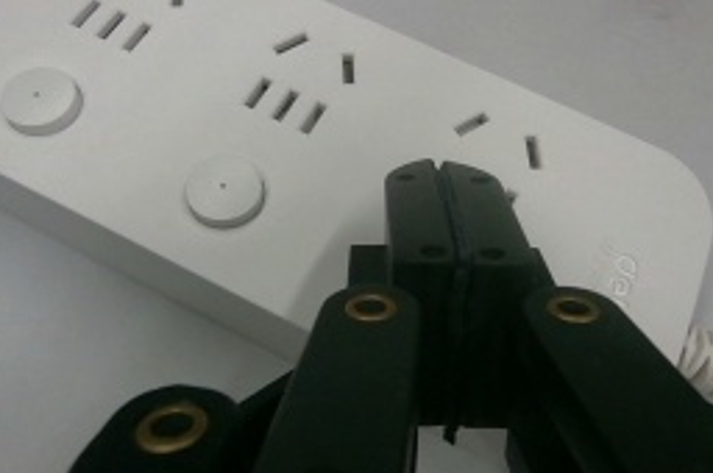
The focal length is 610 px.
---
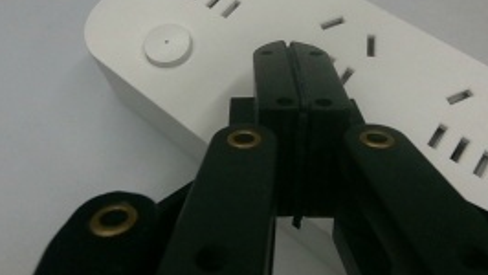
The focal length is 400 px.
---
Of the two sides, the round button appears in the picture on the left.
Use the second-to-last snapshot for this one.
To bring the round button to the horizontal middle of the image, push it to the right.
